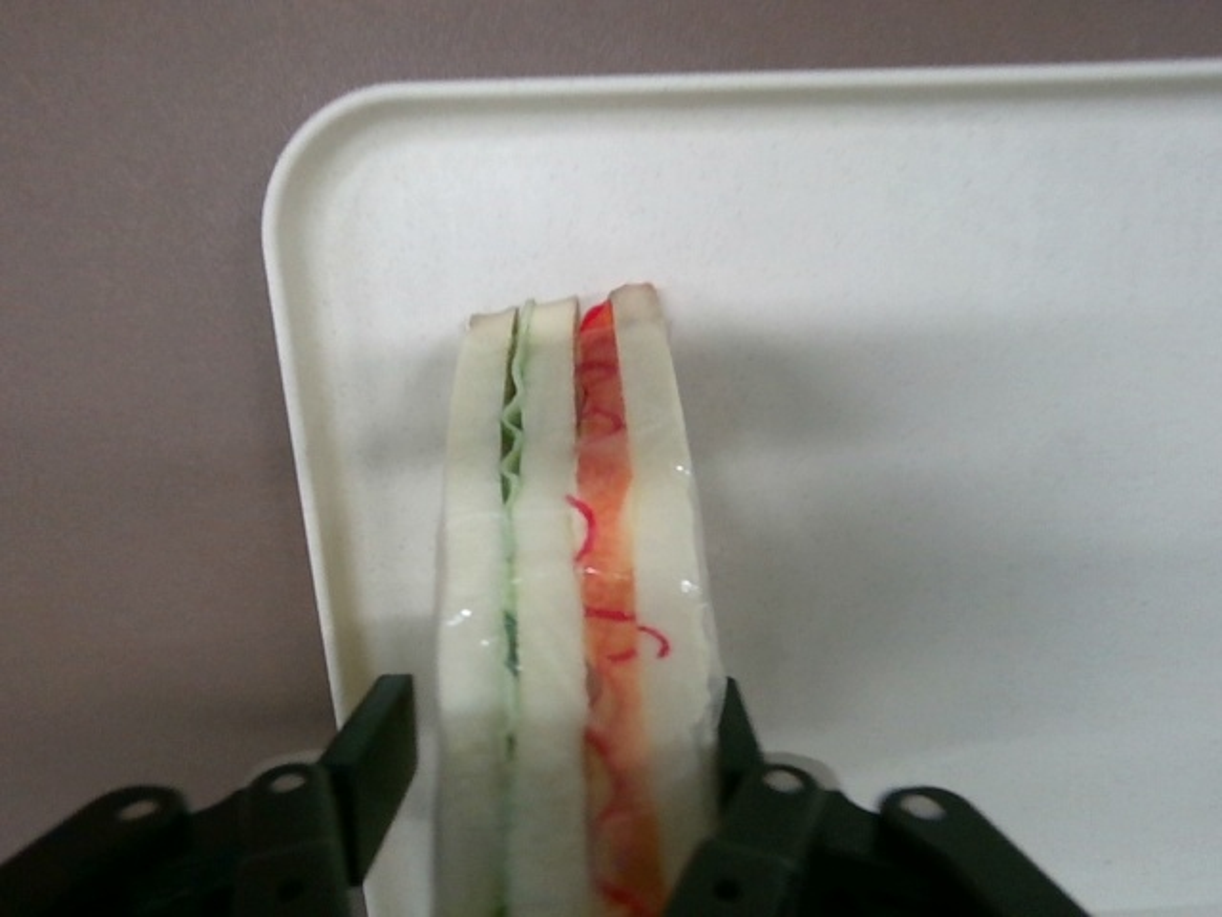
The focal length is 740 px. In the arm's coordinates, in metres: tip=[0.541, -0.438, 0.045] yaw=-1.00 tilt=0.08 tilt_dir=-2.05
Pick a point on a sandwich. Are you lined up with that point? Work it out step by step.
Sandwich: pixel (571, 612)
Going straight down, the gripper lands at: (561, 705)
Offset right in the image ~ 0.004 m
Offset up in the image ~ 0.033 m
Image right, in the arm's axes = (cos(yaw), sin(yaw)) = (cos(-1.00), sin(-1.00)) = (0.540, -0.841)
Image up, in the arm's axes = (-sin(yaw), cos(yaw)) = (0.841, 0.540)
Move = offset right * image right + offset up * image up = 0.004 * (0.540, -0.841) + 0.033 * (0.841, 0.540) = (0.030, 0.014) m
New position = tip + move = (0.541, -0.438) + (0.030, 0.014) = (0.571, -0.424) m
Length of the move = sqrt(0.030**2 + 0.014**2) = 0.033 m
Lined up (within 0.02 m)? 0.033 >= 0.02, so no
